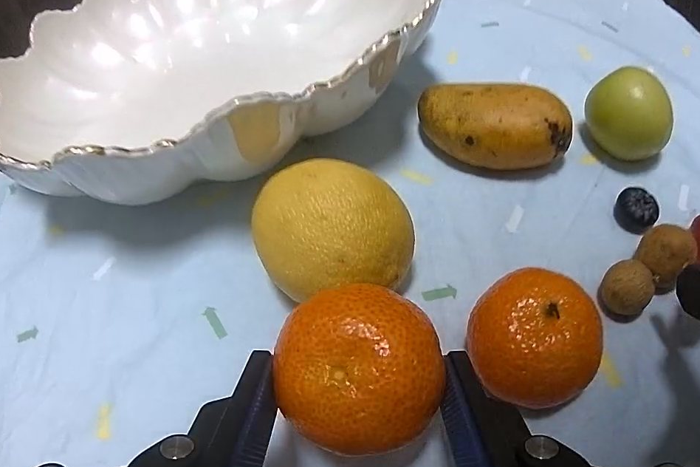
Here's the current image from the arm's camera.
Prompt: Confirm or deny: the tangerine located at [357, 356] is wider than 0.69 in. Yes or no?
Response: Yes

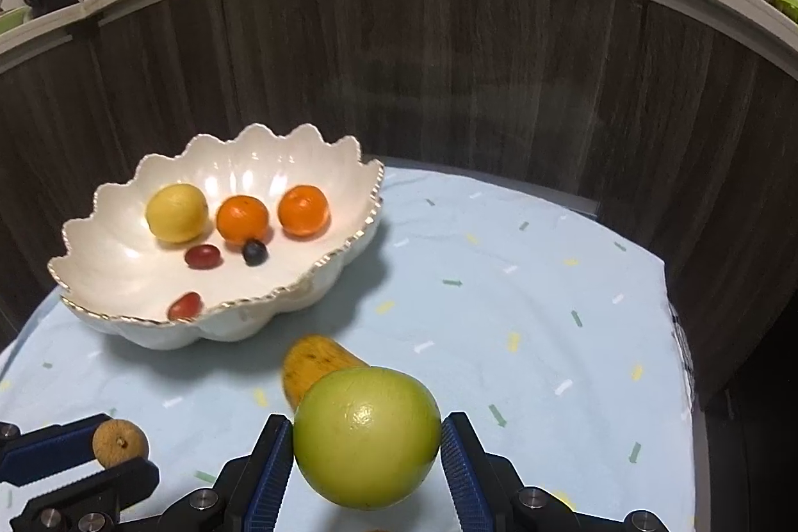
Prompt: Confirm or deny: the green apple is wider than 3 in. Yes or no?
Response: No

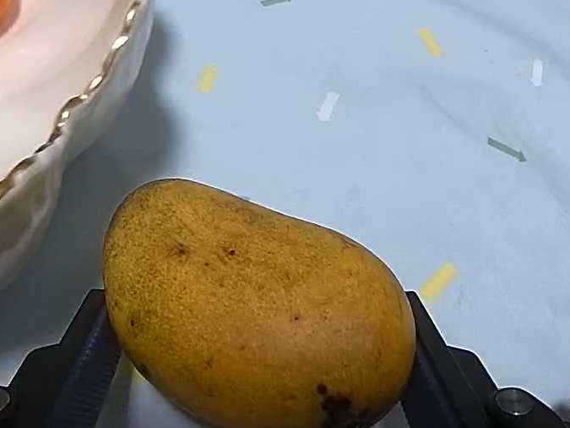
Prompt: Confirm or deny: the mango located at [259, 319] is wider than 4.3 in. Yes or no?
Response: No

